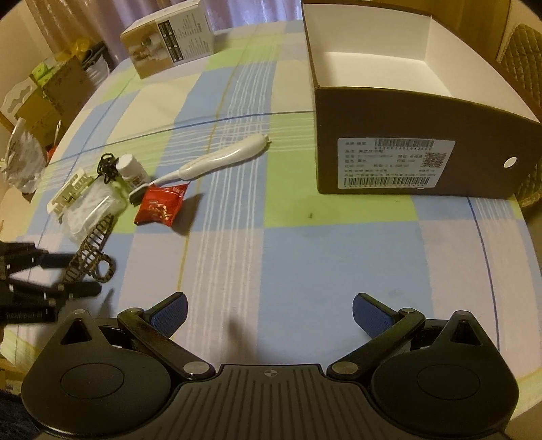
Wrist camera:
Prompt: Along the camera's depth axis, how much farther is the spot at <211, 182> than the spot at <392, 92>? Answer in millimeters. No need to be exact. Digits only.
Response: 139

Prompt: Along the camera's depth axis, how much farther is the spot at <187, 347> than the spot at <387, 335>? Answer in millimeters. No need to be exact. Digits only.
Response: 122

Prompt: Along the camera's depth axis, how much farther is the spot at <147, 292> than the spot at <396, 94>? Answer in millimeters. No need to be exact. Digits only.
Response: 88

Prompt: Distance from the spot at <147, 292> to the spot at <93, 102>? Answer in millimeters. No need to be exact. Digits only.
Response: 569

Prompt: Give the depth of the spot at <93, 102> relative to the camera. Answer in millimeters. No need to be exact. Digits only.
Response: 463

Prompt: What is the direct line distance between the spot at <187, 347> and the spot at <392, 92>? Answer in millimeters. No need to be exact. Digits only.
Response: 247

